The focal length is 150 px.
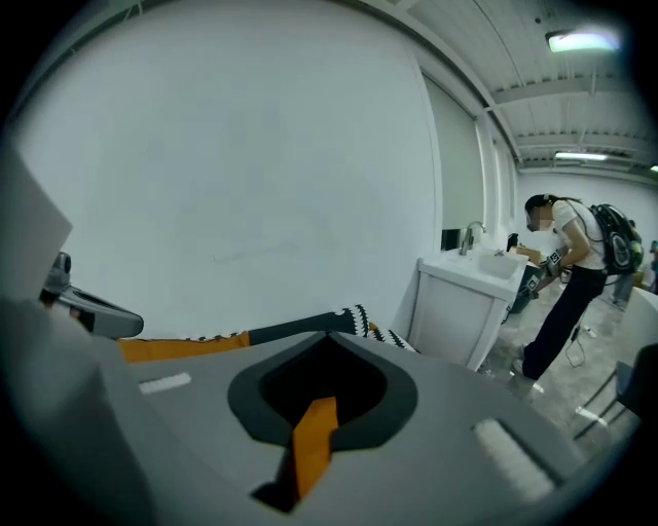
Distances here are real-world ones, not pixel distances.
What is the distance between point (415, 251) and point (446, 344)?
561mm

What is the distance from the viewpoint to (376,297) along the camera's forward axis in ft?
2.418

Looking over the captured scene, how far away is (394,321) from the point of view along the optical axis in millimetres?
831

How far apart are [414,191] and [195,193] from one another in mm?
931

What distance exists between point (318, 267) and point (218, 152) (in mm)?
538

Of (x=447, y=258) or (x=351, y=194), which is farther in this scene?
(x=447, y=258)

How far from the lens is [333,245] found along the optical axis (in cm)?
59.7

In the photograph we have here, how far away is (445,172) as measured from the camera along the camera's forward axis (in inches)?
39.19

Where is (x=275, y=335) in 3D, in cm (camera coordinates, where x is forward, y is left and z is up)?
(53.1, 20.0, -28.7)

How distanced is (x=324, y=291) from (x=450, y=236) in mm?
1381

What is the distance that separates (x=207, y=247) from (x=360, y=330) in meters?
0.664

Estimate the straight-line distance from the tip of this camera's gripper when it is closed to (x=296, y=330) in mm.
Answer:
519

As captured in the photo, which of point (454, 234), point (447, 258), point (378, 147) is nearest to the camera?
point (378, 147)

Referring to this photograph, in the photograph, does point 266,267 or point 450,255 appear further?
point 450,255

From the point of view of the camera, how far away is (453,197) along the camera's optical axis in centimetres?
111.2

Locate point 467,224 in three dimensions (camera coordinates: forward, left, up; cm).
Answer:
(130.5, -147.4, 36.8)

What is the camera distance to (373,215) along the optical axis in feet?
2.086

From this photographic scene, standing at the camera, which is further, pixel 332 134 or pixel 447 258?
pixel 447 258

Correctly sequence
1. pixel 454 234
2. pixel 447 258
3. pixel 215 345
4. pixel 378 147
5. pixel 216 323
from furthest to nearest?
pixel 454 234 → pixel 447 258 → pixel 378 147 → pixel 216 323 → pixel 215 345

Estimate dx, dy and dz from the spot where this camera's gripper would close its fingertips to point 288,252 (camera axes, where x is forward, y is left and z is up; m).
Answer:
(0.434, 0.135, 0.077)

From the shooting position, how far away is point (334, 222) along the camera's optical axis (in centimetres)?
58.0

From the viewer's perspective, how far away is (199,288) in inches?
17.62

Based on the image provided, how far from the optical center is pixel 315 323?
1.955 feet

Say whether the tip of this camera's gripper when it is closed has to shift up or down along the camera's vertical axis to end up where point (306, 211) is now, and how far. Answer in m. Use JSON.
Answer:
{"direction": "up", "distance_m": 0.223}

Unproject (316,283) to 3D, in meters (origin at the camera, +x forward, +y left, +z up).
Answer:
(0.603, 0.048, -0.094)

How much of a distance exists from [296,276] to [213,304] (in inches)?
12.86

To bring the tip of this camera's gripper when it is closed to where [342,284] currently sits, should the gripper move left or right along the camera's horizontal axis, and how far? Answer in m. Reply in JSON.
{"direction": "right", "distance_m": 0.068}
